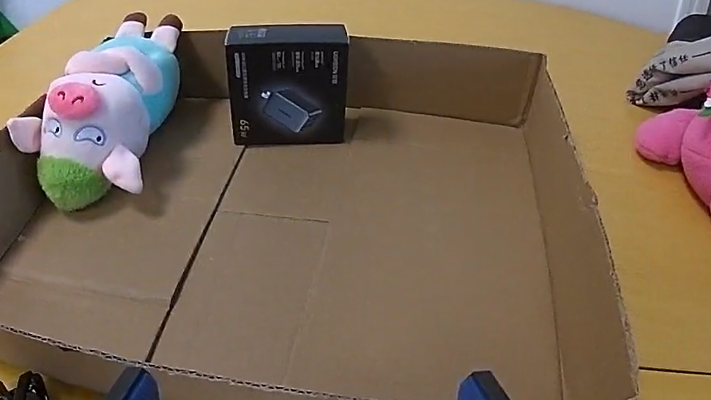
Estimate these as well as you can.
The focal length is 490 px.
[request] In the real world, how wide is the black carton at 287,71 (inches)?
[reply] About 3.9 in.
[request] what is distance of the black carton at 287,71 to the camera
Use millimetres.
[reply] Roughly 382 mm.
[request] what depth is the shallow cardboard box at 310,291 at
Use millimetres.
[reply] Maybe 314 mm.
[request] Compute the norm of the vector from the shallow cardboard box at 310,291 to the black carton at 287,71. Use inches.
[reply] About 7.2 in, straight-line.
